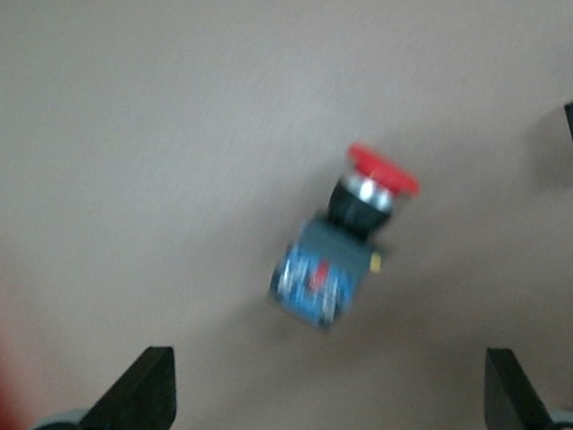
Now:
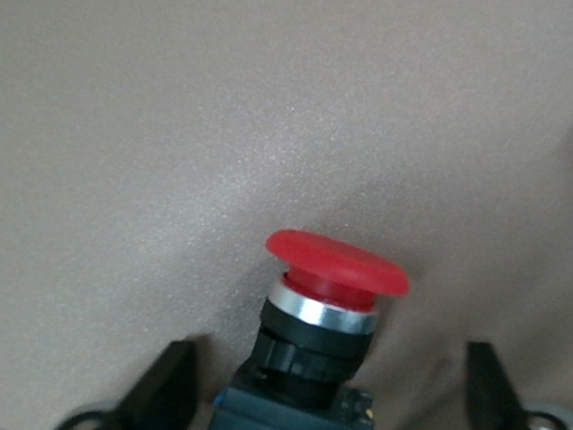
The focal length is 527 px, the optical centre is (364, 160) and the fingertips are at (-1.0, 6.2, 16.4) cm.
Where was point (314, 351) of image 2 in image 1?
[359, 211]
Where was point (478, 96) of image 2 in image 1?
[484, 92]
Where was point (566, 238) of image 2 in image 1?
[514, 188]
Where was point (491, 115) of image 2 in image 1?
[488, 106]
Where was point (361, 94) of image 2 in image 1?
[412, 73]
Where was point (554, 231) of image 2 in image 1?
[508, 183]
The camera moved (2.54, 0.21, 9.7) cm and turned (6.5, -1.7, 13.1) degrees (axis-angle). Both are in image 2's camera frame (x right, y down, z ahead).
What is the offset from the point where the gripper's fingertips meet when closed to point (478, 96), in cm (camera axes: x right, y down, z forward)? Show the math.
Match in image 1: (484, 92)
Lens distortion: small
Without the rotation = (484, 92) rotated by (-6.5, 1.7, -13.1) degrees = (487, 124)
Disparity in y = 124 − 96 = 28 px
Pixels from centre = 124 − 160 = -36 px
Depth = (focal length × move down − pixels from centre × move ahead) / disparity = (527 × 0.21 − (-36) × 9.7) / 28 = (110.67 − (-349.2)) / 28 = 459.87 / 28 = 16.4 cm
Right of the camera = (x − centre x) × depth / focal length = (478 − 364) × 16.4 / 527 = 3.5 cm
Down from the camera = (y − centre y) × depth / focal length = (96 − 160) × 16.4 / 527 = -2.0 cm
From the fingertips = (right, down, depth) − fingertips = (3.5, -2.0, 16.4) − (-1.0, 6.2, 16.4) = (4.5, -8.2, 0.0) cm
Would the fingertips close on that exact spot? no
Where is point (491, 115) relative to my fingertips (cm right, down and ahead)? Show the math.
Match in image 1: (488, 106)
Lens distortion: small
Without the rotation = (488, 106) rotated by (-6.5, 1.7, -13.1) degrees = (495, 137)
Disparity in y = 137 − 115 = 22 px
Pixels from centre = 137 − 160 = -23 px
Depth = (focal length × move down − pixels from centre × move ahead) / disparity = (527 × 0.21 − (-23) × 9.7) / 22 = (110.67 − (-223.1)) / 22 = 333.77 / 22 = 15.2 cm
Right of the camera = (x − centre x) × depth / focal length = (491 − 364) × 15.2 / 527 = 3.7 cm
Down from the camera = (y − centre y) × depth / focal length = (115 − 160) × 15.2 / 527 = -1.3 cm
From the fingertips = (right, down, depth) − fingertips = (3.7, -1.3, 15.2) − (-1.0, 6.2, 16.4) = (4.7, -7.5, -1.2) cm
Would the fingertips close on that exact spot? no
